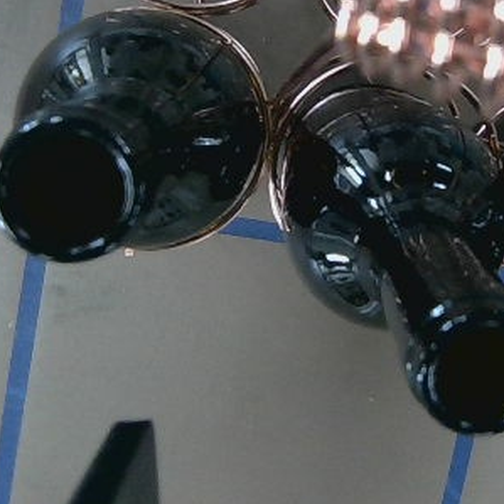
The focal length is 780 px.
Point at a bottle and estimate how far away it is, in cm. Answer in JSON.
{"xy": [134, 145], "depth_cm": 14.2}
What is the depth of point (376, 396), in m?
0.41
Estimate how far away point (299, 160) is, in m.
0.25
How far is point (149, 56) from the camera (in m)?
0.22
